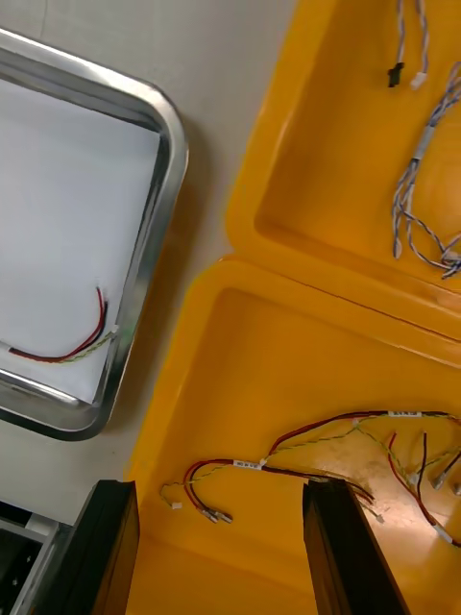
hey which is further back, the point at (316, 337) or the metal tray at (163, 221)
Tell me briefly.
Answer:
That's the point at (316, 337).
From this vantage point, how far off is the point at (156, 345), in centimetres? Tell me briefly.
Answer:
Close to 29.6 cm.
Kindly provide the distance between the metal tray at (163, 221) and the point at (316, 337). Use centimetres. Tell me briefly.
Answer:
Best guess: 13.7 cm.
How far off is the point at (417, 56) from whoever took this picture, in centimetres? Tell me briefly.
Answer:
It's roughly 22.1 cm from the lens.
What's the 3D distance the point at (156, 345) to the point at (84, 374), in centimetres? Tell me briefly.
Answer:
~6.4 cm
